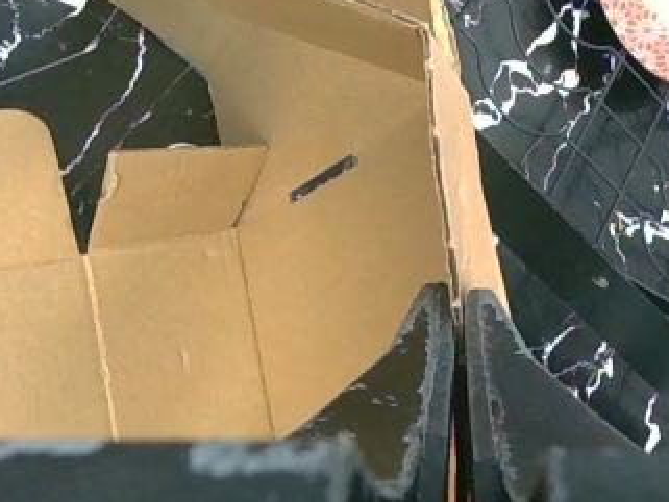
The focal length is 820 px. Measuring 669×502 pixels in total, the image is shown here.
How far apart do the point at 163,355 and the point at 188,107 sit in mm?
101

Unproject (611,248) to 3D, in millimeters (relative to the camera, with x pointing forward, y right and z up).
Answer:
(438, 154, 1)

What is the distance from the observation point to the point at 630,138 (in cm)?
45.9

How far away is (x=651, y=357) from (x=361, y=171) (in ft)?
0.741

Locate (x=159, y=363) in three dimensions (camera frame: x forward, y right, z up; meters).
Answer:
(0.319, -0.063, -0.041)

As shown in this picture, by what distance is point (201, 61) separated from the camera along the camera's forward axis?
0.341 metres

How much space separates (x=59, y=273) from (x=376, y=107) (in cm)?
15.1

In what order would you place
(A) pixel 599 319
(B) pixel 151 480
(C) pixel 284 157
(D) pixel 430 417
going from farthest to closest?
1. (A) pixel 599 319
2. (C) pixel 284 157
3. (D) pixel 430 417
4. (B) pixel 151 480

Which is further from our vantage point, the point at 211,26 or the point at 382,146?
the point at 211,26

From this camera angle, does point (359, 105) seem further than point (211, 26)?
No

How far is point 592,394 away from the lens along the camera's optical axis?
0.415 metres

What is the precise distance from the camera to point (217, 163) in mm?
290

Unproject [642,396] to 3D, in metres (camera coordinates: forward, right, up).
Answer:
(0.430, 0.168, -0.080)

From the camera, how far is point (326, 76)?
9.46 inches

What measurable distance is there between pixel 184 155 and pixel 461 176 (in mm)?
146

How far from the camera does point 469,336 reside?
0.379 ft

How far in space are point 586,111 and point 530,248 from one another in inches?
4.87

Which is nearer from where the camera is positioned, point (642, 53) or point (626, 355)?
point (626, 355)

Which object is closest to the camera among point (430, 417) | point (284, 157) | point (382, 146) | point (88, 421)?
point (430, 417)

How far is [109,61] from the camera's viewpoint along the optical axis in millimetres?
335

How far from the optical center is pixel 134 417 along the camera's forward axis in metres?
0.312

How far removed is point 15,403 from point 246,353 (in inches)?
3.16

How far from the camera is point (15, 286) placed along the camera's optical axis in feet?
0.999
